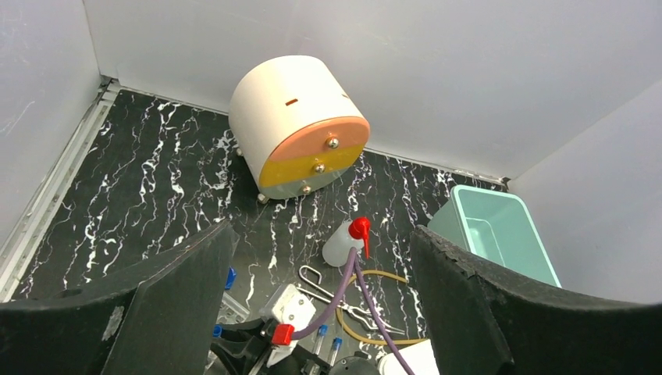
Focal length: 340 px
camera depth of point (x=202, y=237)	0.122 meters
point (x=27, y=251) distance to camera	0.525 meters
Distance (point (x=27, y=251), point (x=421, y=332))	0.715 meters
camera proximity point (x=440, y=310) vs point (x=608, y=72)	point (x=440, y=310)
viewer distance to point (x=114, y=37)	0.681 meters
